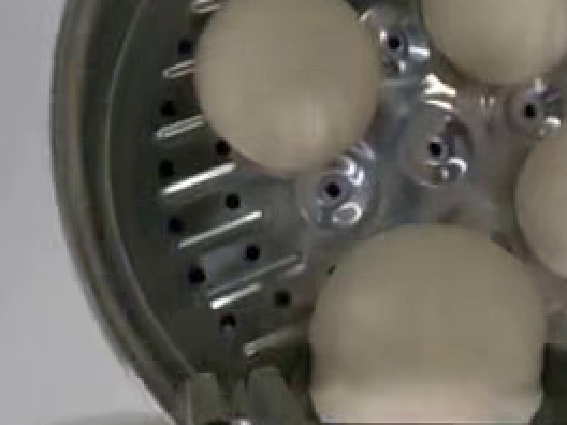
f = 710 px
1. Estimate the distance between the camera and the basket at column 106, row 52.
About 0.268 m
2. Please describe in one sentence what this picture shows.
Several smooth, rounded, cream-coloured items resembling steamed buns sit in or above a round, perforated metal steamer tray, with part of a gripper visible at the bottom edge.
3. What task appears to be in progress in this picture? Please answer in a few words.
Handling bun-like items at a steamer
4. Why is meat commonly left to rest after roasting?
Resting helps the meat retain more of its juices when it is carved.
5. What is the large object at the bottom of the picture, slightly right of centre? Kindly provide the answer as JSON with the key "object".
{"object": "smooth, rounded, cream-coloured item resembling a steamed bun"}
